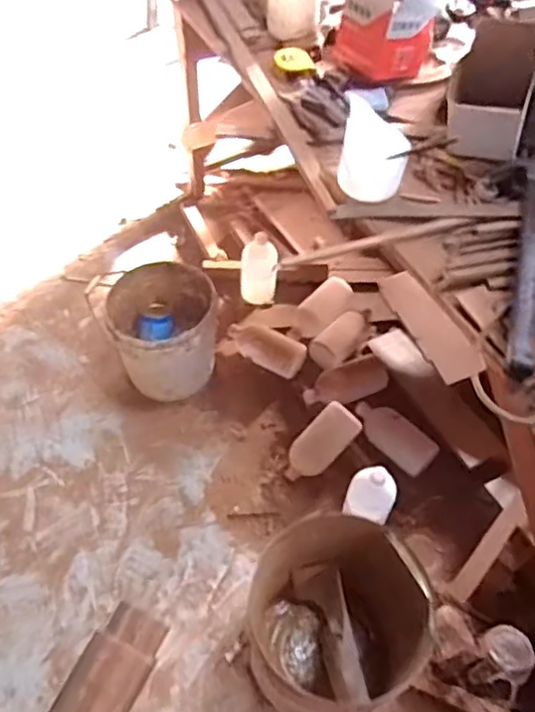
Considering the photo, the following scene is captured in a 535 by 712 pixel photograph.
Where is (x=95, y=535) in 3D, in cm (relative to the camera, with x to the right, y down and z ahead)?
(-38.2, 40.2, 137.1)

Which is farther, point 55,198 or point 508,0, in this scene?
point 55,198

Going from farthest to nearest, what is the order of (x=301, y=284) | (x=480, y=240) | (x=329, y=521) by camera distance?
1. (x=301, y=284)
2. (x=329, y=521)
3. (x=480, y=240)

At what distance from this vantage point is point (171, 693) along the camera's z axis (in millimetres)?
1174

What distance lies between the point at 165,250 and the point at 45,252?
39.7 centimetres

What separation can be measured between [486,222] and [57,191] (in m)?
1.567

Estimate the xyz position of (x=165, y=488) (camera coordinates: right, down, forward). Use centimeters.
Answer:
(-23.6, 30.7, 143.4)

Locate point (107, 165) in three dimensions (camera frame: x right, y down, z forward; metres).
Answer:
(-0.535, -0.638, 2.127)

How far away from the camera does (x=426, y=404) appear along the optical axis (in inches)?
56.95

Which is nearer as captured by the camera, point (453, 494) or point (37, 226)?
point (453, 494)

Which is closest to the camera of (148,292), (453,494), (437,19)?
(437,19)

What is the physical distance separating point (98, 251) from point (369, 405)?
89.1 cm

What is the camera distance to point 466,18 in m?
1.242

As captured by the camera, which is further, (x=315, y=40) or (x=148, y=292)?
(x=148, y=292)

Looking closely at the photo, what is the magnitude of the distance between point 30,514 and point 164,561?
33.3 cm

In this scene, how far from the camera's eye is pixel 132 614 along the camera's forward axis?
0.355m

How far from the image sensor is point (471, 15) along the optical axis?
4.086ft

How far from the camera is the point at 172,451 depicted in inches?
59.02

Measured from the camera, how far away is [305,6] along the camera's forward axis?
3.756ft

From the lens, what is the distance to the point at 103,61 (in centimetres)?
228.0

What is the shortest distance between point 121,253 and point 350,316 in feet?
2.268

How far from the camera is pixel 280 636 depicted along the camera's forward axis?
4.018 feet

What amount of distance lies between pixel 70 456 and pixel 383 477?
29.18 inches
